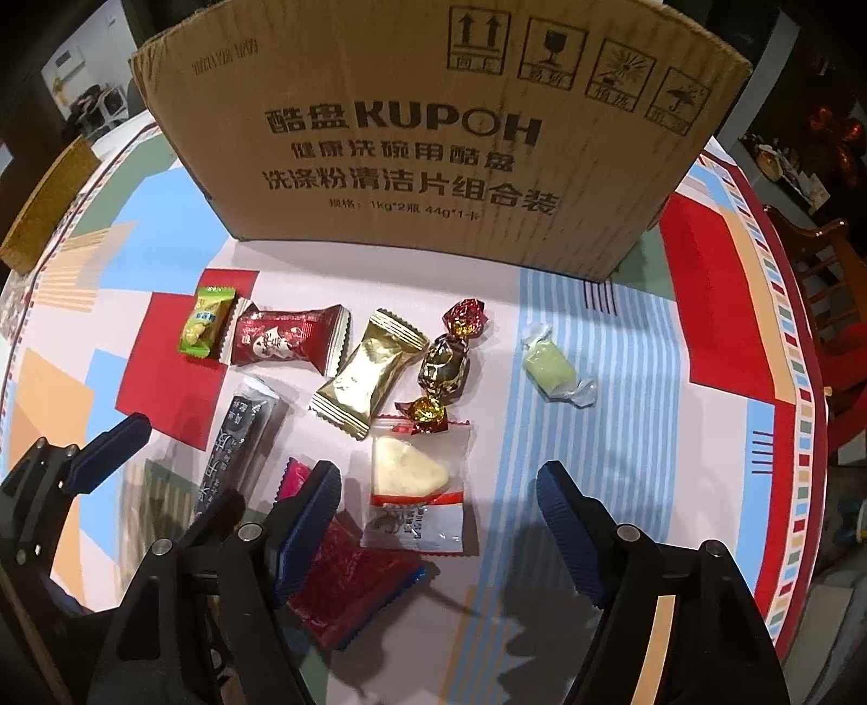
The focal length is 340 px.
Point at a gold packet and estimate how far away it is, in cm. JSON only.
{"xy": [347, 402], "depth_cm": 14.0}
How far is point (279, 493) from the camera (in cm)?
12.5
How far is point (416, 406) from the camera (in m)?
0.138
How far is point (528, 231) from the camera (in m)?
0.140
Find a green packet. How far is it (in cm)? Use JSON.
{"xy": [203, 326], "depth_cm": 14.4}
